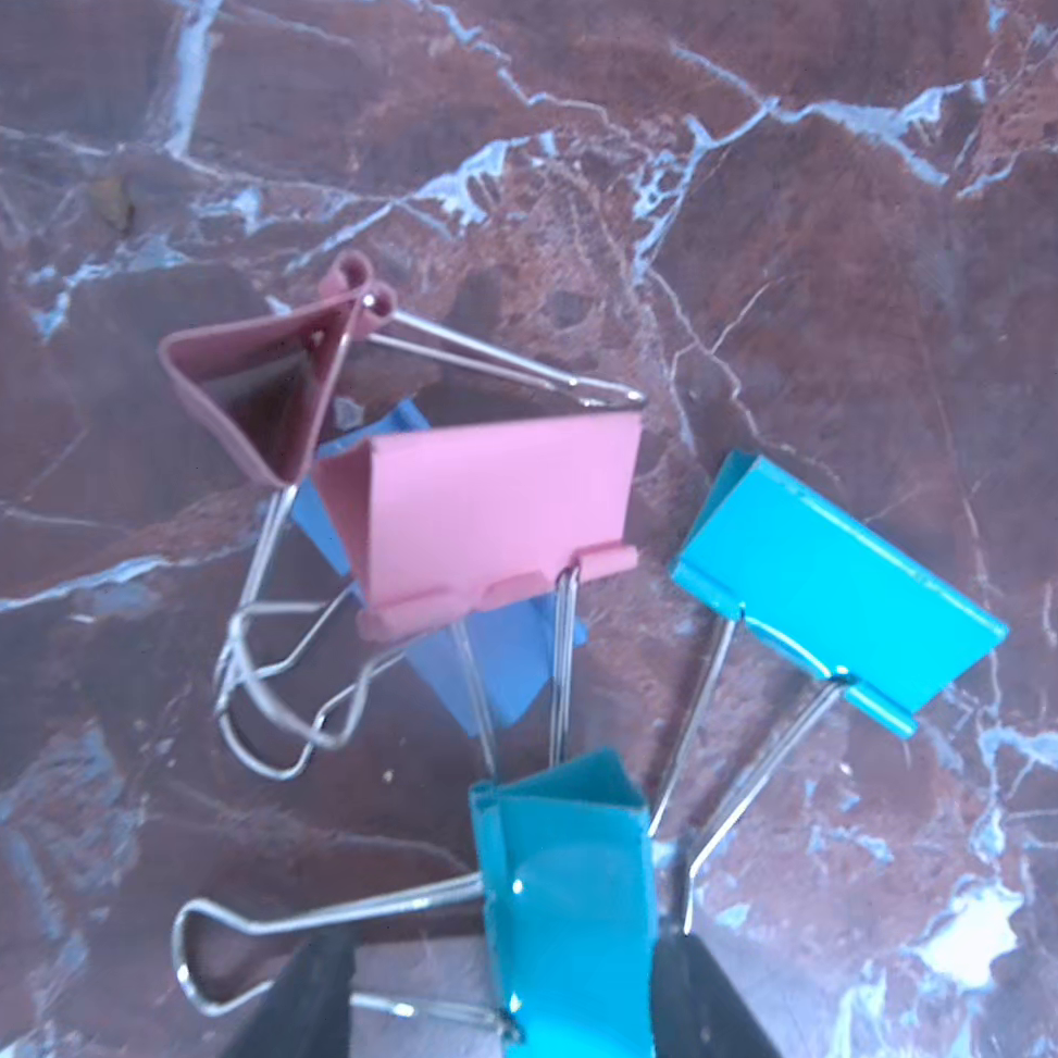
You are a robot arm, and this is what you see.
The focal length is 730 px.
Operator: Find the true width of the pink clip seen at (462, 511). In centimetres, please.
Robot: About 2.7 centimetres.
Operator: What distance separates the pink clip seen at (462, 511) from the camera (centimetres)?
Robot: I'd estimate 10.1 centimetres.
